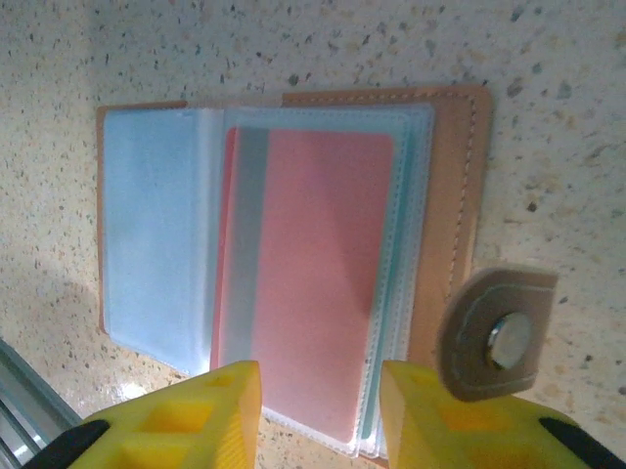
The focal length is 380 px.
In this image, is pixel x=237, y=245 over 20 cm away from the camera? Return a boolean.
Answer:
False
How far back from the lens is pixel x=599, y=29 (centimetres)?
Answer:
Approximately 7.8 cm
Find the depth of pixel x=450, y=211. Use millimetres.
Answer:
Approximately 93 mm
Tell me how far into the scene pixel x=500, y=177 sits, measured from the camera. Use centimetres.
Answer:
Approximately 9.0 cm
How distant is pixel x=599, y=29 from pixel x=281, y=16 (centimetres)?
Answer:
Approximately 8.4 cm
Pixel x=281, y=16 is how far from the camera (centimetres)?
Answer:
Approximately 11.9 cm
